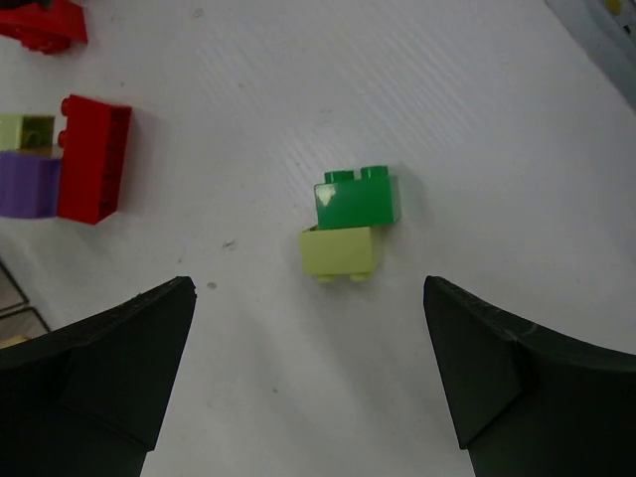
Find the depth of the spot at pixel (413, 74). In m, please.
Depth: 0.173 m.

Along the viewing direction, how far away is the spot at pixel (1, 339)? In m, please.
Around 0.239 m.

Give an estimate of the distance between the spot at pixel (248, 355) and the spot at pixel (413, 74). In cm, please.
My estimate is 17.2 cm.

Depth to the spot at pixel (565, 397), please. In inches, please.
Roughly 2.5 in from the viewpoint.

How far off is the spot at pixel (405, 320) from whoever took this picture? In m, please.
Close to 0.194 m.

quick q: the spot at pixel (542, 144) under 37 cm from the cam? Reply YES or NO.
YES.

